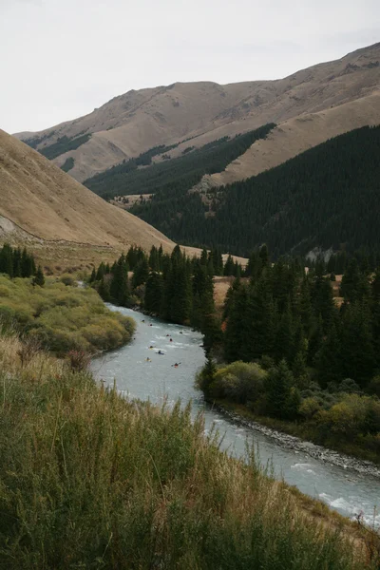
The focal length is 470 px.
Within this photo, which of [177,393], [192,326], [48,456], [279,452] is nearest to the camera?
[48,456]

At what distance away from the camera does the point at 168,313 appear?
77.2 m

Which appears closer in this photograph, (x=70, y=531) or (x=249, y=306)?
(x=70, y=531)

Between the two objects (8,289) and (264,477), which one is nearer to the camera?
(264,477)

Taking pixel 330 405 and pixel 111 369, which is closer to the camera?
pixel 330 405

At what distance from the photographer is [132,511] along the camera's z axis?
533 cm

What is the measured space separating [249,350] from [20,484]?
42954 mm

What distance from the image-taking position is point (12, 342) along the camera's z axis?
1544cm

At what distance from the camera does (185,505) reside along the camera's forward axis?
5.86 m

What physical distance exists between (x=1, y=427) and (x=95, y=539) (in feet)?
7.71

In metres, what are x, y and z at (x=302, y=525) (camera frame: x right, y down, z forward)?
(1.34, 2.88, 5.58)

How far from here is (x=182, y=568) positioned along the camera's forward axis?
15.7 ft

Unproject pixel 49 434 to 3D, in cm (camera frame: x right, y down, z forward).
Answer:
(-193, 206, 643)

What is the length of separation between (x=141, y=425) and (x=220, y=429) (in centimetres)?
2541

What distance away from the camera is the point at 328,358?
140 ft

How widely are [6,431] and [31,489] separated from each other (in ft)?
3.65

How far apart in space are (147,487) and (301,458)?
87.0 ft

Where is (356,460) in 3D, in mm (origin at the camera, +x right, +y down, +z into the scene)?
(10746, 11297, 30125)

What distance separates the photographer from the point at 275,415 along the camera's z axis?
35969 millimetres

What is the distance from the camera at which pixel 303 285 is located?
64000 mm

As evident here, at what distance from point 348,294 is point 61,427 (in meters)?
66.6

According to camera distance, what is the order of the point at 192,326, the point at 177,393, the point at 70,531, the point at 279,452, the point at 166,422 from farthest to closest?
the point at 192,326 > the point at 177,393 > the point at 279,452 > the point at 166,422 > the point at 70,531

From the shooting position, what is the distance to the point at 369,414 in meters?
32.6
